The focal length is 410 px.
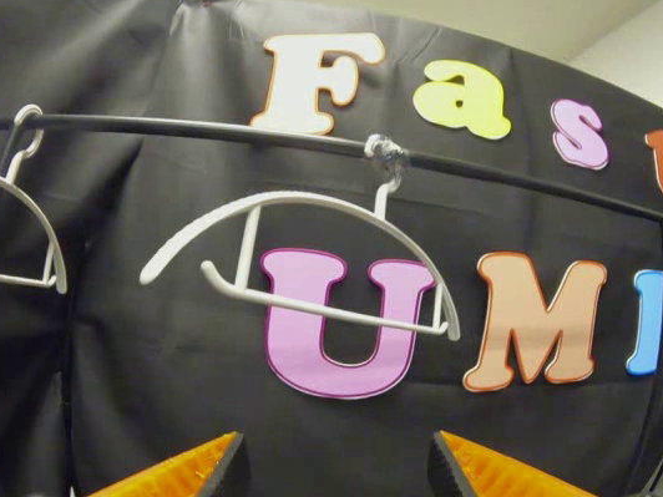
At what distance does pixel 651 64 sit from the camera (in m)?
1.163

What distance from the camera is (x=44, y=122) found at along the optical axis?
279mm

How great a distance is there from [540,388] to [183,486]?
715mm

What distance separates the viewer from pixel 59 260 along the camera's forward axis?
399 mm

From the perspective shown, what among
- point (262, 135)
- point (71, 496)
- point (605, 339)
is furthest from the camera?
point (605, 339)

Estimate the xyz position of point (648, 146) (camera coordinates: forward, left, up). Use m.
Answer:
(0.813, -0.875, 0.328)

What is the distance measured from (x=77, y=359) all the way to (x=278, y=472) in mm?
392

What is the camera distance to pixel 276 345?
2.015 ft

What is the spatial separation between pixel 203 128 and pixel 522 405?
2.317 ft

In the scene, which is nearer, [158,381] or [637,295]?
[158,381]

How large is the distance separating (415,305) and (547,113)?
23.85 inches

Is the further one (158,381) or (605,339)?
(605,339)

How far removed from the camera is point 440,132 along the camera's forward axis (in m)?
0.738

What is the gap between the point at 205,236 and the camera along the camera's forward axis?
2.115 feet

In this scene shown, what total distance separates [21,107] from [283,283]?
0.509m

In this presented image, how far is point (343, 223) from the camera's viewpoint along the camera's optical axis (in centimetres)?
68.1

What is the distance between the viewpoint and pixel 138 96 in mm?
650

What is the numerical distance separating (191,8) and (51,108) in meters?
0.585

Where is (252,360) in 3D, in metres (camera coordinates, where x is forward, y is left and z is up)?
(0.602, 0.127, -0.202)

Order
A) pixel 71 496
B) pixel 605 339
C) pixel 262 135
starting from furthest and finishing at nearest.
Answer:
pixel 605 339, pixel 71 496, pixel 262 135

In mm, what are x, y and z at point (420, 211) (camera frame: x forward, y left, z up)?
(681, -155, 75)

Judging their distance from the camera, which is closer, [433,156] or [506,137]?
[433,156]

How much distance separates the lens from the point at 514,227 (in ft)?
2.252
